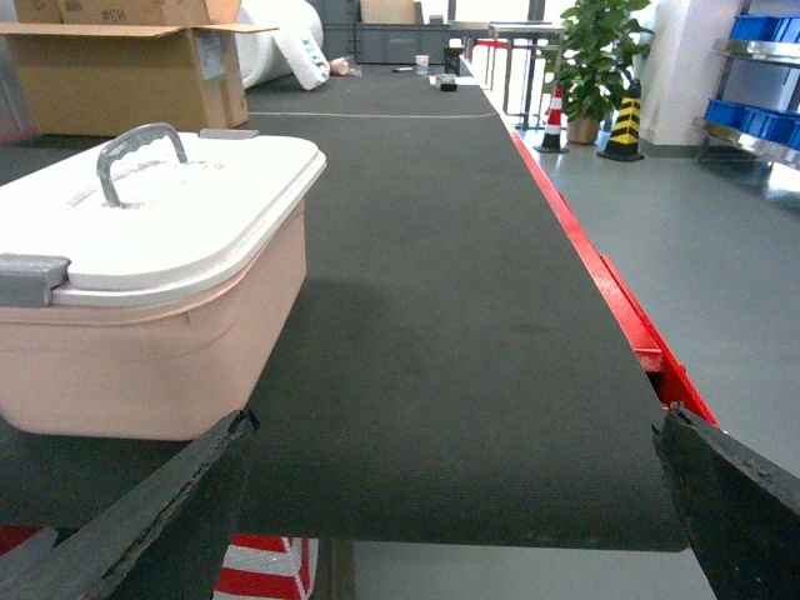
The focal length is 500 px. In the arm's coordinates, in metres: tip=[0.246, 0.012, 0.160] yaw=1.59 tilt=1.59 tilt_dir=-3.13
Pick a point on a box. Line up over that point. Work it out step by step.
Box: at (151, 336)
Spot straight below the gripper: below the picture
Error right in the picture ~ -0.169 m
Error up in the picture ~ 0.180 m
Picture right, in the arm's axes = (cos(yaw), sin(yaw)) = (cos(1.59), sin(1.59)) = (-0.019, 1.000)
Picture up, in the arm's axes = (-sin(yaw), cos(yaw)) = (-1.000, -0.019)
Move = error right * picture right + error up * picture up = -0.169 * (-0.019, 1.000) + 0.180 * (-1.000, -0.019) = (-0.177, -0.172) m
Target = tip + move = (0.246, 0.012) + (-0.177, -0.172) = (0.069, -0.160) m
Distance to move = sqrt((-0.177)**2 + (-0.172)**2) = 0.247 m
Lined up already (within 0.02 m)? 0.247 >= 0.02, so no
